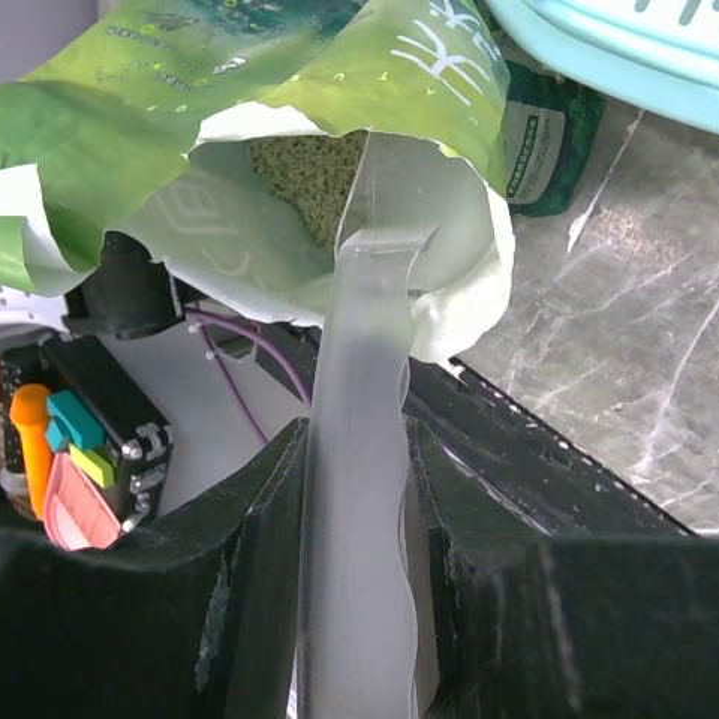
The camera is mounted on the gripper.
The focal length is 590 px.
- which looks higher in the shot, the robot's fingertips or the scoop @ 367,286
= the scoop @ 367,286
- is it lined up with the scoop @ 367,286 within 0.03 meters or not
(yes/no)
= yes
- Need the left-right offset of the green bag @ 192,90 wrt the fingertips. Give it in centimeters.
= 5.4 left
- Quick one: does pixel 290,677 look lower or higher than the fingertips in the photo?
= lower
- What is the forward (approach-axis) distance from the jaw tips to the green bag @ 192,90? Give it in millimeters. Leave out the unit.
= 99
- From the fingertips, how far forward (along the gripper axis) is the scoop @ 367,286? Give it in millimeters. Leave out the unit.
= 36
